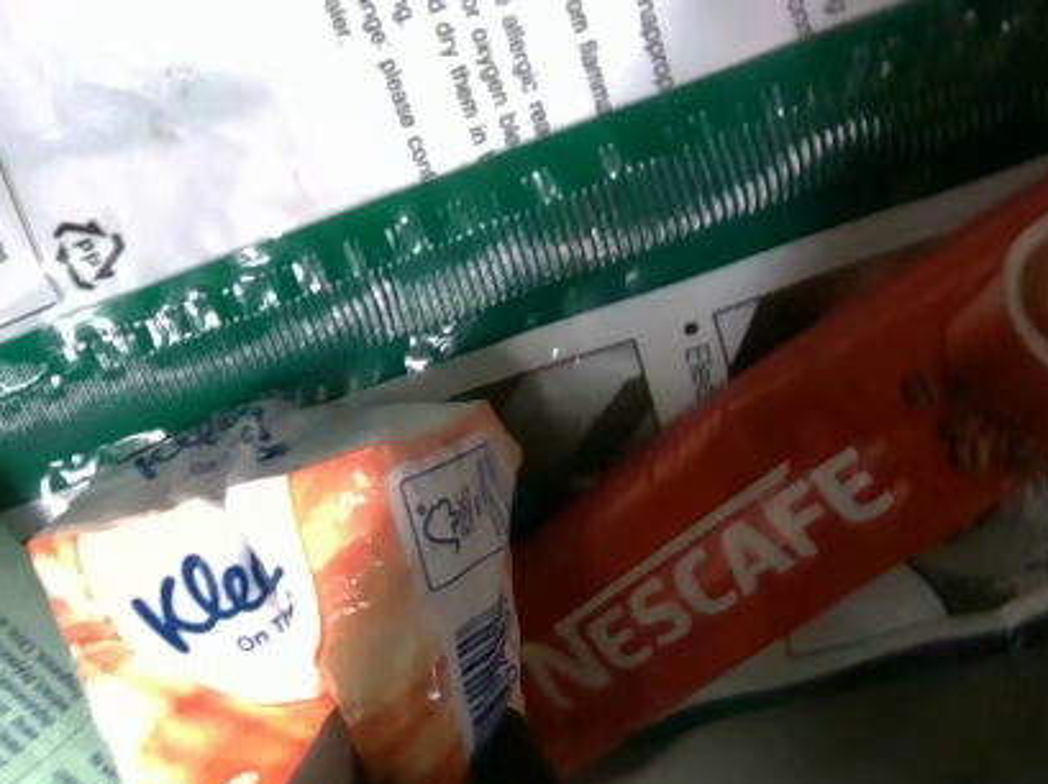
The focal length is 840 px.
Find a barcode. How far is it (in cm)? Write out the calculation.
Pixel: (483, 636)
Edges: (481, 613), (493, 730)
Span in pixels = √((493 - 481)² + (730 - 613)²) = 118 px
Real span ≈ 1.2 cm
Distance from the camera = focal length · real span / span in pixels = 840 · 1.2 / 118 = 8.5 cm
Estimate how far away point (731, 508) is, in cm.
9.2
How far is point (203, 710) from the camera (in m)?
0.087
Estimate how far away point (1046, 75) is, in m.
0.086
